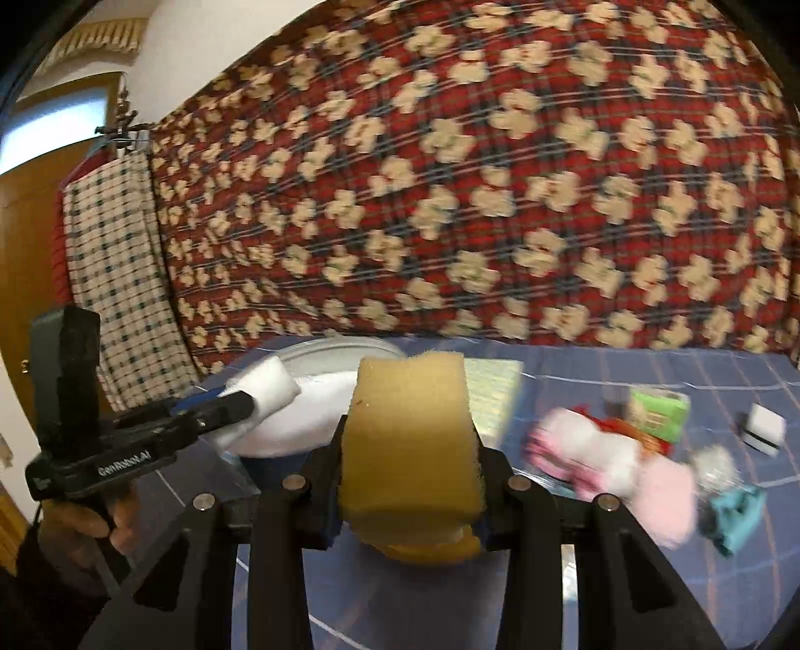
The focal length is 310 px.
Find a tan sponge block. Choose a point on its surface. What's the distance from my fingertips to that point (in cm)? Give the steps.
Where the fingertips would meet: at (406, 429), depth ≈ 12.9 cm
Tan sponge block: at (412, 486), depth ≈ 7.6 cm
Forward = object depth − fingertip depth = 7.6 − 12.9 = -5.3 cm
Right of the fingertips ≈ 0.1 cm
Down from the fingertips ≈ 0.1 cm
Total distance = √(forward² + right² + down²) = √((-5.3)² + 0.1² + 0.1²) = 5.3 cm
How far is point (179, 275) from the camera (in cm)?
81.8
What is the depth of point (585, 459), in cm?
19.9
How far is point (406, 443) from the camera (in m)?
0.09
